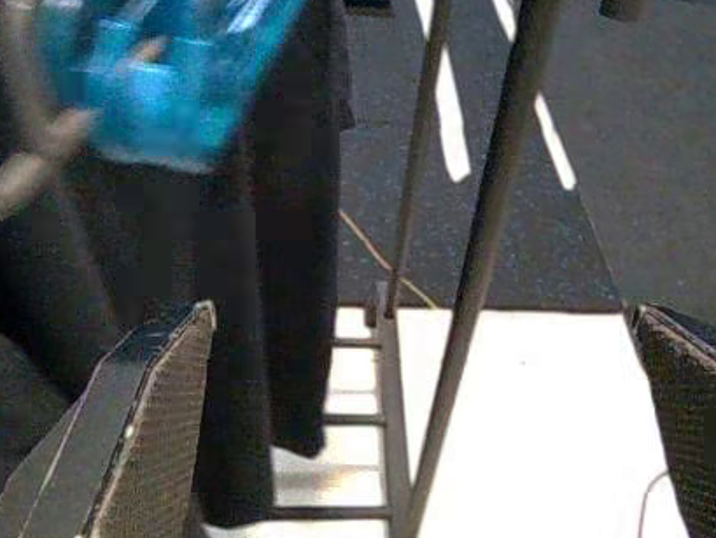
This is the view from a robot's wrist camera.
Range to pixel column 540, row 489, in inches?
Close to 37.3 in.

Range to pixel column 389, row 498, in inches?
Close to 32.2 in.

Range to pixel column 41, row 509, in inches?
Close to 2.8 in.

